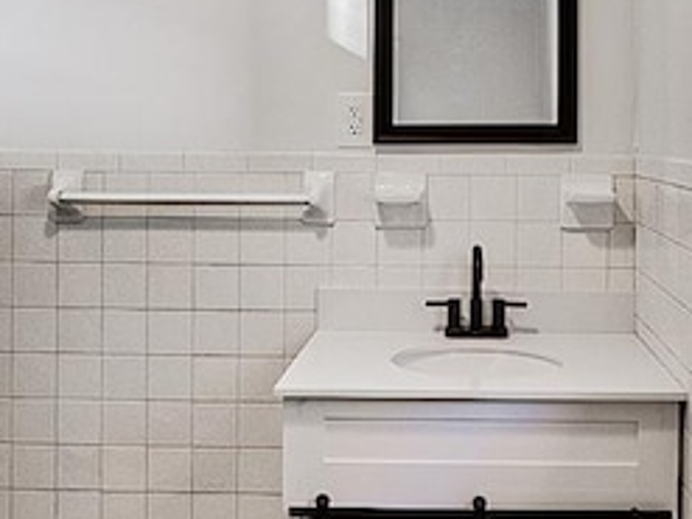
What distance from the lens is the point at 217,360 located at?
324 cm

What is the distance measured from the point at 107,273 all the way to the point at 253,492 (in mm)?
616

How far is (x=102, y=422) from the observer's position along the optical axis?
327cm

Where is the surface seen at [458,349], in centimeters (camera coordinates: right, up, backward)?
(25, -20, -299)

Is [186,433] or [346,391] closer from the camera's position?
[346,391]

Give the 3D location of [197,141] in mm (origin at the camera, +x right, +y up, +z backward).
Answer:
(-342, 274, -3207)

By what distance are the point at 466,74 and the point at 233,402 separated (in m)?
0.94

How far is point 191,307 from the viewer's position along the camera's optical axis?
3.23 metres

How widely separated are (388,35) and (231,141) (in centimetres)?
44

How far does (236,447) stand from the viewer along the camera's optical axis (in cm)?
324

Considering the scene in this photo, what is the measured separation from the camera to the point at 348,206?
3.18 m

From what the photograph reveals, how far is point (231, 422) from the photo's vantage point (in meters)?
3.24

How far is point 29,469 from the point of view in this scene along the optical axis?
3.30m

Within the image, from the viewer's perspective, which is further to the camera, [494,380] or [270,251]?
[270,251]

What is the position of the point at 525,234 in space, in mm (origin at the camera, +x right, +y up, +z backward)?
(419, 59, -3150)

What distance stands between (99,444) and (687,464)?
1488 millimetres

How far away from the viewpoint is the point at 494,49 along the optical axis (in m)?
3.11

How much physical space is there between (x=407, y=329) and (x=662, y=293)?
0.70 m

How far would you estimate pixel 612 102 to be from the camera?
312 cm

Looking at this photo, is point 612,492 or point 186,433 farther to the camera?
point 186,433

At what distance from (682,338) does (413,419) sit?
1.69 ft
